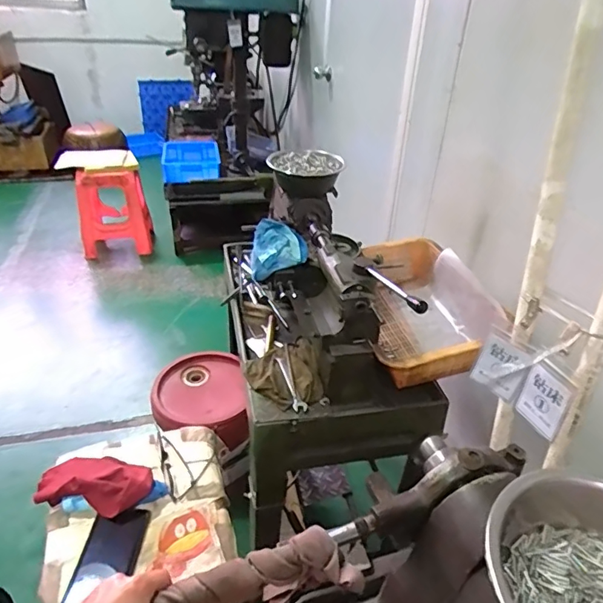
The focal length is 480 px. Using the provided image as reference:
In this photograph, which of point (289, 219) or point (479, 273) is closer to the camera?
point (289, 219)

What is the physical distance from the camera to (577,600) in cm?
36.0

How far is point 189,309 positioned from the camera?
249.8cm

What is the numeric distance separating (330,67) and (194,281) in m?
1.313

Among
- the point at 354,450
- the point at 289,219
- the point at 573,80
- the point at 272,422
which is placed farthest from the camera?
the point at 289,219

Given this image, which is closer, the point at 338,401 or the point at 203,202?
the point at 338,401

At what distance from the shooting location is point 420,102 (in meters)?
1.412

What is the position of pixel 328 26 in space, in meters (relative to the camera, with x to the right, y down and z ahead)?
(0.119, -1.217, 2.132)

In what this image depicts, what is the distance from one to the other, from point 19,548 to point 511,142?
172.6cm

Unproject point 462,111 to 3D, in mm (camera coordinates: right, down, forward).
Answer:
(426, -504, 1276)

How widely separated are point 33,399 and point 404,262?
1529mm

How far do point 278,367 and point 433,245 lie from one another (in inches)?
22.11

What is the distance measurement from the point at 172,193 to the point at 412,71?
5.459 feet

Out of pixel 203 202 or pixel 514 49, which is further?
pixel 203 202

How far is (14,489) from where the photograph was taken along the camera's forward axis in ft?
4.999

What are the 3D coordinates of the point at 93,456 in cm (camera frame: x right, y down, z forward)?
(-34.9, 25.9, 80.6)

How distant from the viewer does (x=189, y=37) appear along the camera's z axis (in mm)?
2469

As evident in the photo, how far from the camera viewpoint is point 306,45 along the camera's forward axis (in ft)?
8.249

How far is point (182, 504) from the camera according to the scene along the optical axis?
0.737 m

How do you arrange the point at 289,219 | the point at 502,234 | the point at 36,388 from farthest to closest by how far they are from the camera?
the point at 36,388 > the point at 502,234 > the point at 289,219

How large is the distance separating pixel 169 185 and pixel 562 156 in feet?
8.031

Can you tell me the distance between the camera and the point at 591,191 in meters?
0.917

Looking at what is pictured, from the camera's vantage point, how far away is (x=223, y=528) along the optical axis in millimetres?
716
